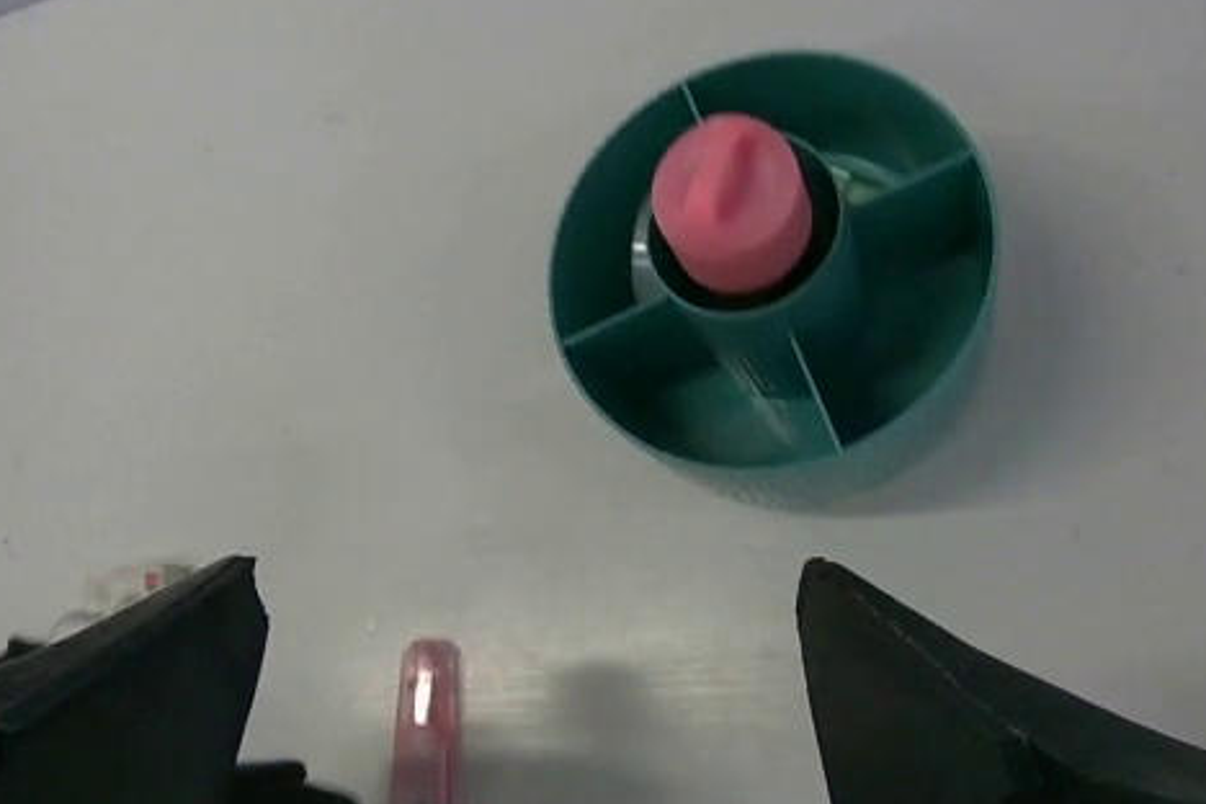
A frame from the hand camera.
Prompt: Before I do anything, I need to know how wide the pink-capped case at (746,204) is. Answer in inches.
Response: Maybe 1.7in.

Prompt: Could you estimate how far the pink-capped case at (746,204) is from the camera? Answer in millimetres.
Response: Estimated at 273mm.

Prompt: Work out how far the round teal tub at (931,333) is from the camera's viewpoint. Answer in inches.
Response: Looks like 14.8in.

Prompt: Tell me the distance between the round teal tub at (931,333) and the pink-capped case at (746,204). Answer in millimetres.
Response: Approximately 137mm.

